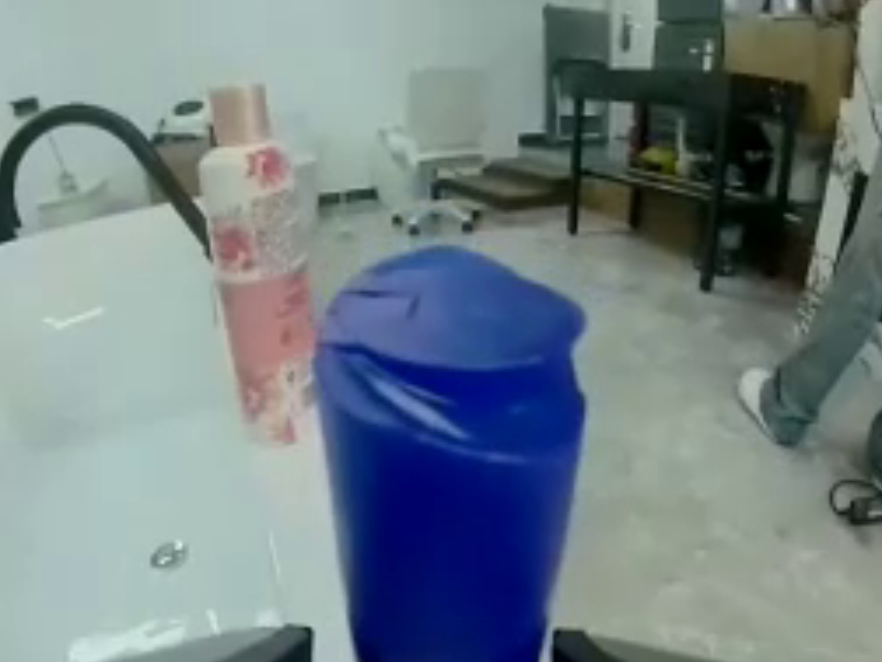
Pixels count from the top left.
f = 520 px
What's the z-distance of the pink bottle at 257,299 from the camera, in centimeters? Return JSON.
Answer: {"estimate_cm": 29.3}
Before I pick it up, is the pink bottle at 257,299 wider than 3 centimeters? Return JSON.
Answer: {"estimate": true}
